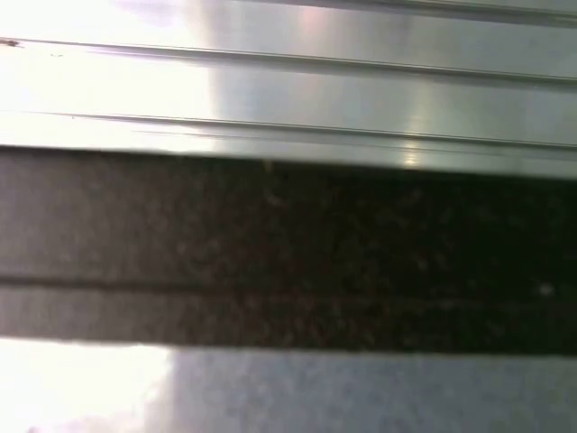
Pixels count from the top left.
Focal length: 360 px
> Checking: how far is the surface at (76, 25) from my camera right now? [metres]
The surface at (76, 25) sits about 0.196 m away.
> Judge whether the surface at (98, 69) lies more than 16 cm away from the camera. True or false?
True
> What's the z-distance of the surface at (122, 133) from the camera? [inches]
Approximately 8.0 in.
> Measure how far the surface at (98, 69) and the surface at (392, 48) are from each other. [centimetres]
Straight line: 16.7 cm.
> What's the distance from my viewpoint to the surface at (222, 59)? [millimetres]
It's about 200 mm away.
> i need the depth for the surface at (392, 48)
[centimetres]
I'd say 20.2 cm.
